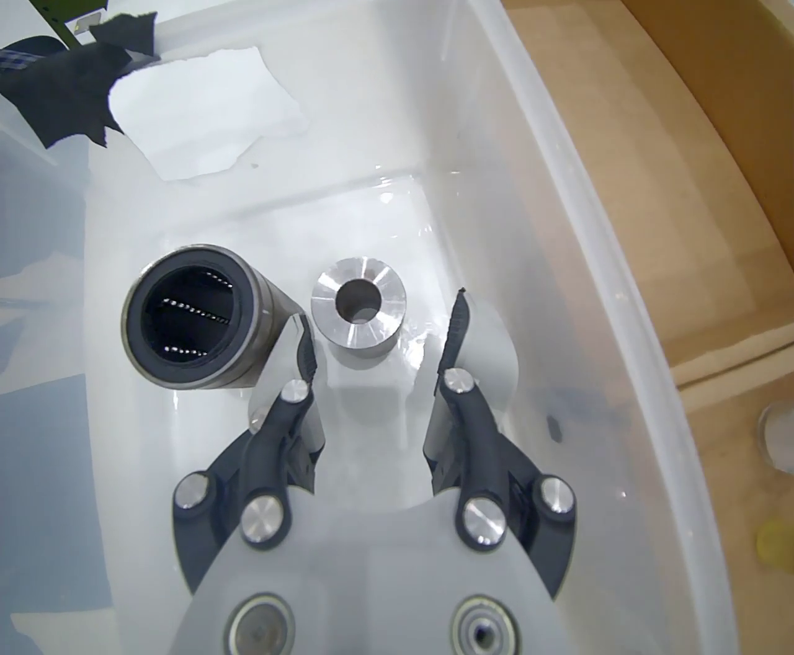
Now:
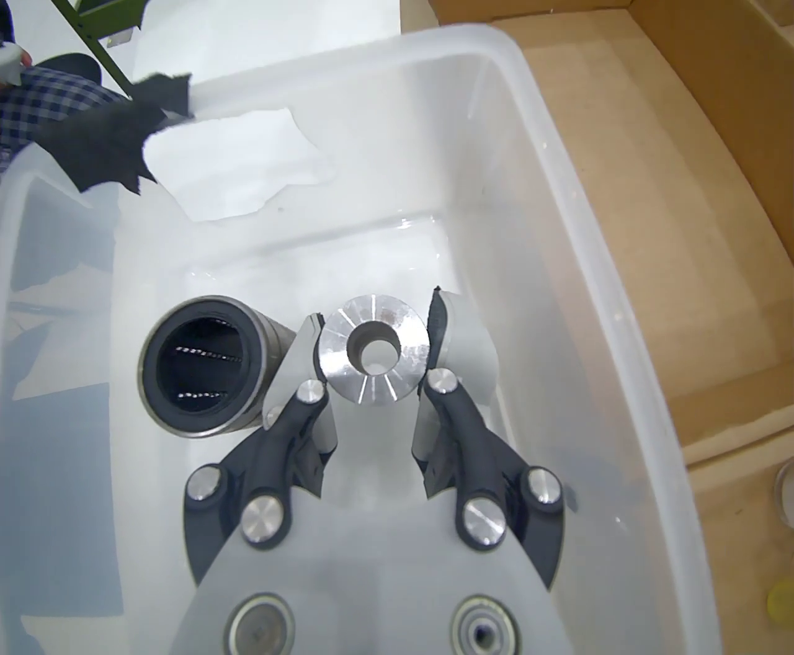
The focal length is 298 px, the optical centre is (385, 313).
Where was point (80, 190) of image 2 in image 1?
[46, 145]
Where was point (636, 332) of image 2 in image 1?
[612, 238]
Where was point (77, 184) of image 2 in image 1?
[43, 139]
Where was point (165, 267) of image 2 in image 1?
[138, 235]
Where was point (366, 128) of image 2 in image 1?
[339, 70]
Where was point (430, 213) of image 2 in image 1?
[408, 171]
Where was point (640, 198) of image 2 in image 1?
[616, 153]
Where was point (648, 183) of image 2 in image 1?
[623, 138]
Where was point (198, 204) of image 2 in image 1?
[168, 160]
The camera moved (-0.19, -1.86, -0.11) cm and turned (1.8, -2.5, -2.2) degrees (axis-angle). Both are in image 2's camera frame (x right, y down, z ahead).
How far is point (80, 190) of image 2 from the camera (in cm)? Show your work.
Match in image 1: (46, 145)
Lens distortion: too large to triangulate
Depth by eye ≈ 12.1 cm
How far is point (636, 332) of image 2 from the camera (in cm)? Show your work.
Match in image 1: (612, 238)
Lens distortion: too large to triangulate
Depth by eye ≈ 6.8 cm
